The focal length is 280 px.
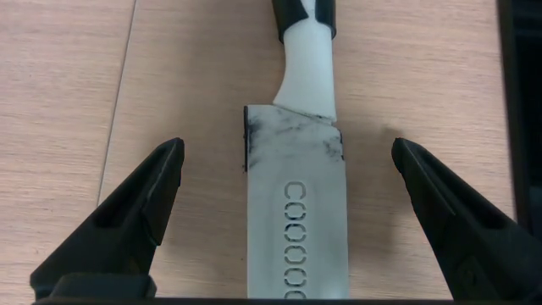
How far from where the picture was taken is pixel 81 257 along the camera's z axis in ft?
0.220

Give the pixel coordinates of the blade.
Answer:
(296,212)
